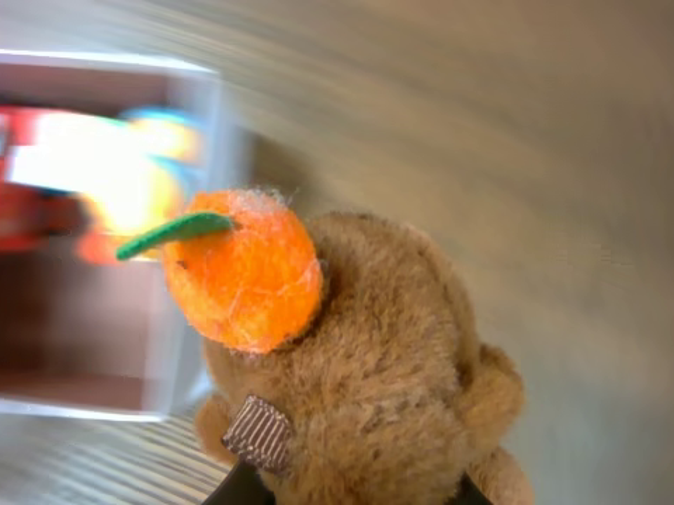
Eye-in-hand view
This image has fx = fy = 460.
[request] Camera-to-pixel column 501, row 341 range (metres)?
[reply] approximately 0.307 m
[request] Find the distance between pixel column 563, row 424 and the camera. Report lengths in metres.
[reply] approximately 0.300 m
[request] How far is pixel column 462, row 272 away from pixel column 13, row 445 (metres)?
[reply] approximately 0.336 m
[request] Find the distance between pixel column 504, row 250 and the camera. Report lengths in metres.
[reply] approximately 0.312 m
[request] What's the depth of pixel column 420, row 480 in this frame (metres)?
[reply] approximately 0.062 m
